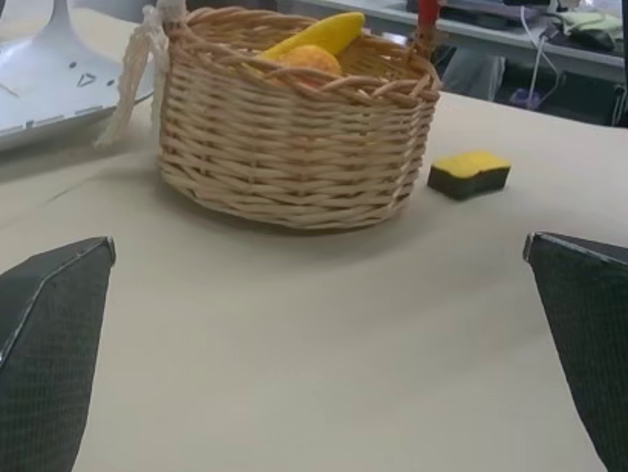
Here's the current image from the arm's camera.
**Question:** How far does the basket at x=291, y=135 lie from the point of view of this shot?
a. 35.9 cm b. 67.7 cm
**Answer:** a

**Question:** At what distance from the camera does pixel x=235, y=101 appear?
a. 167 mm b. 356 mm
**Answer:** b

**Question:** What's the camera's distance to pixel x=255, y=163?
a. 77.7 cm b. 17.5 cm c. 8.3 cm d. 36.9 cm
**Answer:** d

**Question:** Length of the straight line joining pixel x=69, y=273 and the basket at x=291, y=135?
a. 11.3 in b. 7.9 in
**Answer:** a

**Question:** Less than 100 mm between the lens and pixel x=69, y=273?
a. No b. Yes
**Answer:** b

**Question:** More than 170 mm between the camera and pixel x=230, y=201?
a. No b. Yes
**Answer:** b

